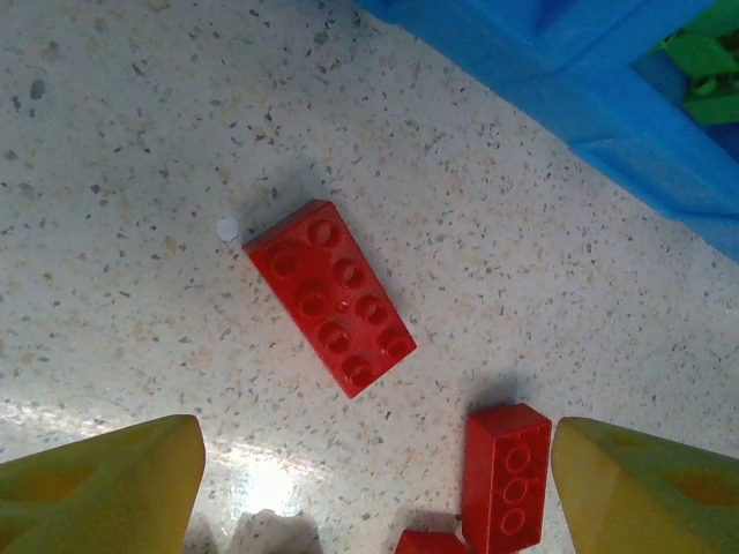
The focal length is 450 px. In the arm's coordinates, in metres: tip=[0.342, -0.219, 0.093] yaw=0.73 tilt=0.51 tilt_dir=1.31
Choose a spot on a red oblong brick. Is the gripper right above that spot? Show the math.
Red oblong brick: pixel (330, 297)
Where the gripper would land: (282, 329)
Error right in the image ≈ 0.013 m
Error up in the image ≈ 0.016 m
Image right, in the arm's axes = (cos(yaw), sin(yaw)) = (cos(0.73), sin(0.73)) = (0.745, 0.667)
Image up, in the arm's axes = (-sin(yaw), cos(yaw)) = (-0.667, 0.745)
Move = error right × image right + error up × image up = 0.013 × (0.745, 0.667) + 0.016 × (-0.667, 0.745) = (-0.001, 0.021) m
Goal = tip + move = (0.342, -0.219) + (-0.001, 0.021) = (0.341, -0.198) m
Length of the move = √((-0.001)² + 0.021²) = 0.021 m
Lined up (within 0.02 m)? 0.021 ≥ 0.02, so no
